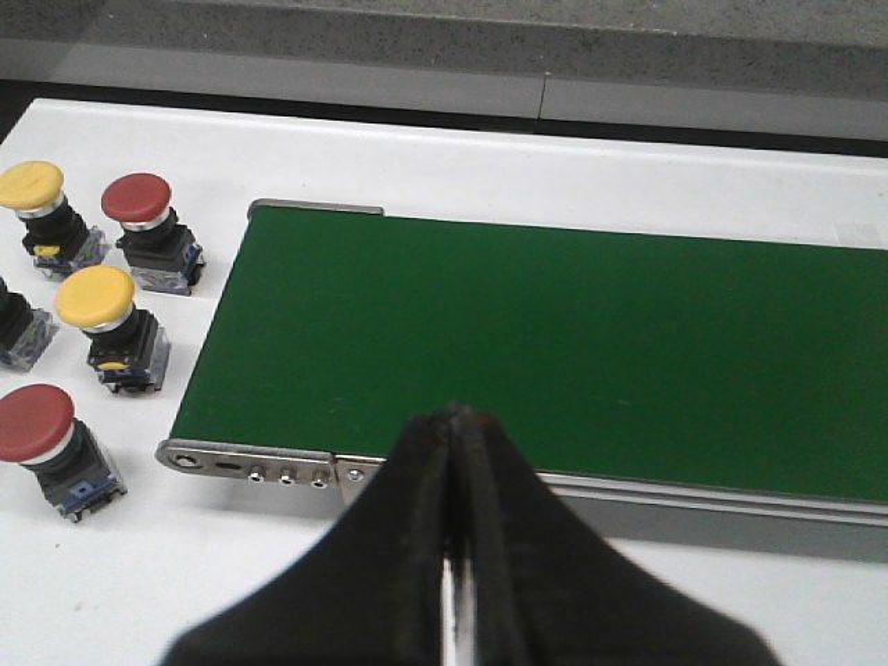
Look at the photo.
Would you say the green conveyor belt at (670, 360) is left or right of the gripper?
right
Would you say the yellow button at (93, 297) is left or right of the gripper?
left
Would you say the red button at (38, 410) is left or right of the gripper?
left
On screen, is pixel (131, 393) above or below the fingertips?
above
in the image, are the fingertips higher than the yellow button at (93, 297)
no
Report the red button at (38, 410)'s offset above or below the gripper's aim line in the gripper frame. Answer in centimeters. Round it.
down: 8 centimeters
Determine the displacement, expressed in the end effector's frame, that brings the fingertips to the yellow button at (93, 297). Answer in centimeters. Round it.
left: 17 centimeters, down: 5 centimeters and forward: 23 centimeters
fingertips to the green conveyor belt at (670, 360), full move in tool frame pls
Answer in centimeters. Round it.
right: 11 centimeters, down: 7 centimeters and forward: 21 centimeters
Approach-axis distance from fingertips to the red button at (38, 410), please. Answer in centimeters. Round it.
roughly 18 centimeters
